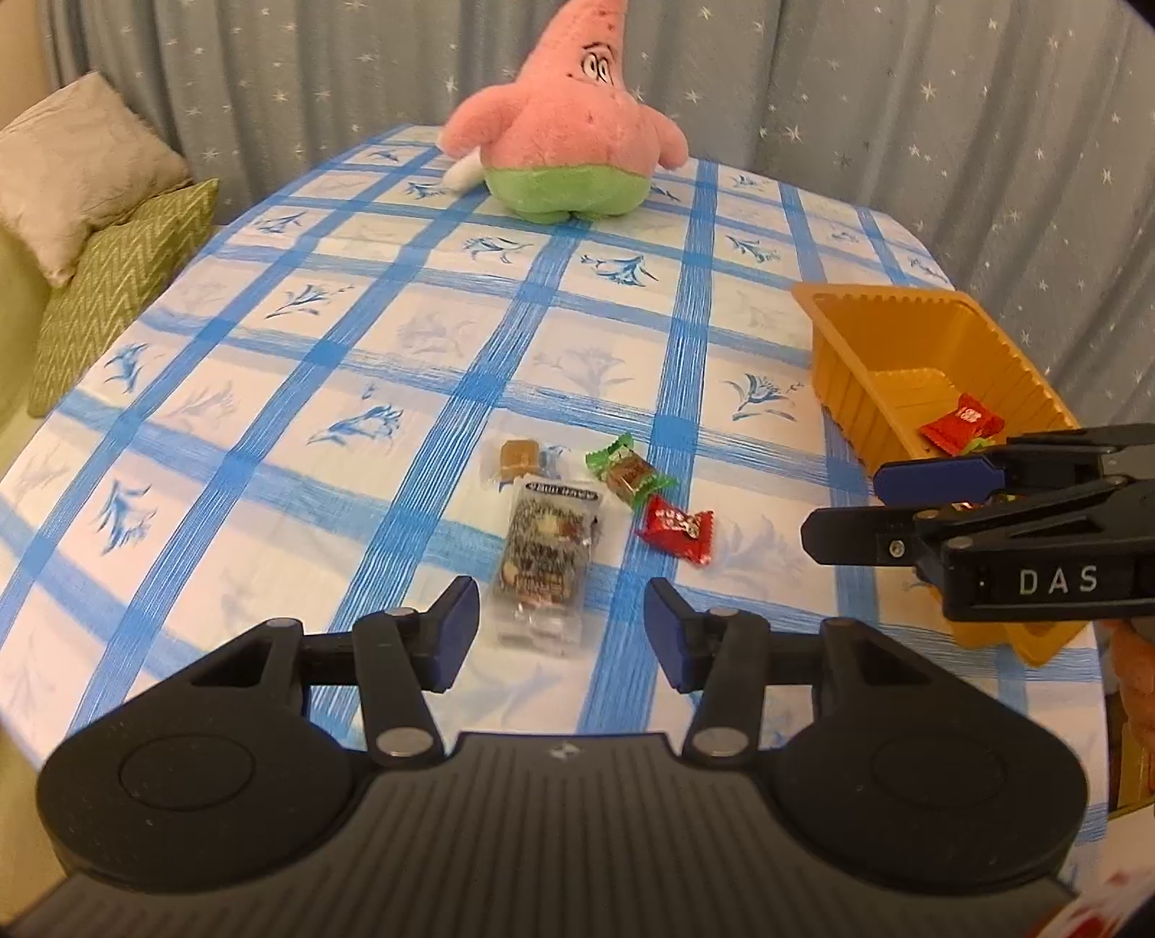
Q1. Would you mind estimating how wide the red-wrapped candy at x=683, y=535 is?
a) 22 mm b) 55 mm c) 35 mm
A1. a) 22 mm

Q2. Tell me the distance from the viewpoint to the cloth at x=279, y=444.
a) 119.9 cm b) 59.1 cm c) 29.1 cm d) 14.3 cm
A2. c) 29.1 cm

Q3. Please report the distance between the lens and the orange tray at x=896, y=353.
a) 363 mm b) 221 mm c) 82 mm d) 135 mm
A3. a) 363 mm

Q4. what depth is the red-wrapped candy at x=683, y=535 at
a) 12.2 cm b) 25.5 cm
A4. b) 25.5 cm

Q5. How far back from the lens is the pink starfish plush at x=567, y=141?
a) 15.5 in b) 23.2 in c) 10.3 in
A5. a) 15.5 in

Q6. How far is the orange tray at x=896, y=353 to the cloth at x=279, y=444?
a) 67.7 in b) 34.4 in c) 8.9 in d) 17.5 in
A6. d) 17.5 in

